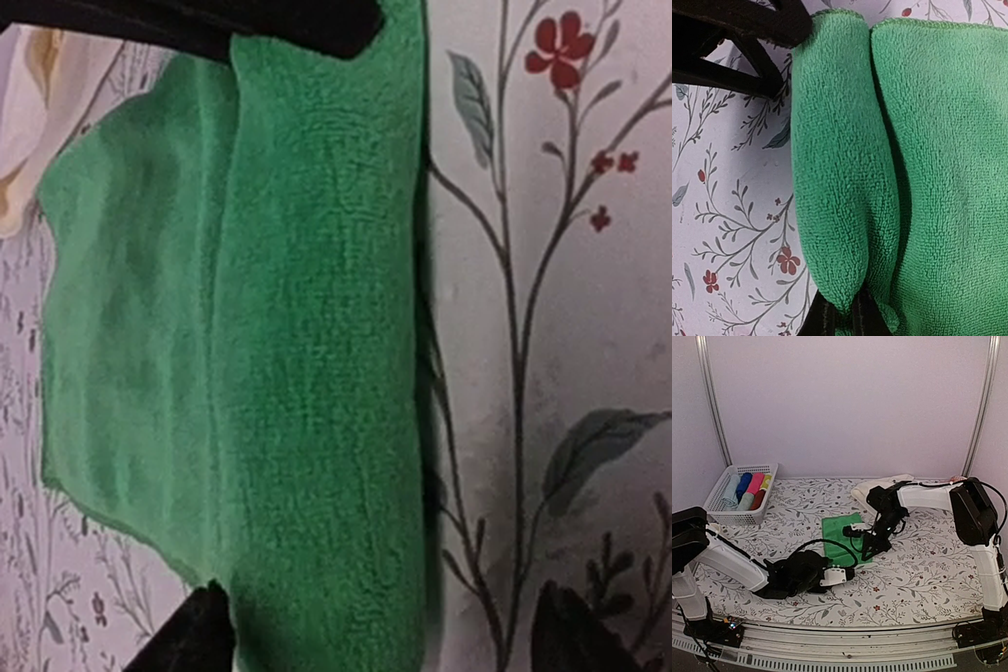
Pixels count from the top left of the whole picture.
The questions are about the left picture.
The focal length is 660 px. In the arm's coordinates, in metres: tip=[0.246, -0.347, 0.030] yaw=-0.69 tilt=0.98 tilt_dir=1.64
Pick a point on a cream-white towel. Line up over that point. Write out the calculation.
Cream-white towel: pixel (28, 155)
Where the gripper would land: (418, 608)
Error right in the picture: about -0.350 m
Error up in the picture: about 0.192 m
Picture right, in the arm's axes = (cos(yaw), sin(yaw)) = (cos(-0.69), sin(-0.69)) = (0.771, -0.637)
Picture up, in the arm's axes = (-sin(yaw), cos(yaw)) = (0.637, 0.771)
Move = error right * picture right + error up * picture up = -0.350 * (0.771, -0.637) + 0.192 * (0.637, 0.771) = (-0.148, 0.371) m
Target = tip + move = (0.246, -0.347) + (-0.148, 0.371) = (0.098, 0.024) m
Distance to move = sqrt((-0.148)^2 + 0.371^2) = 0.399 m
Lined up to begin with (within 0.02 m)? 0.399 >= 0.02, so no
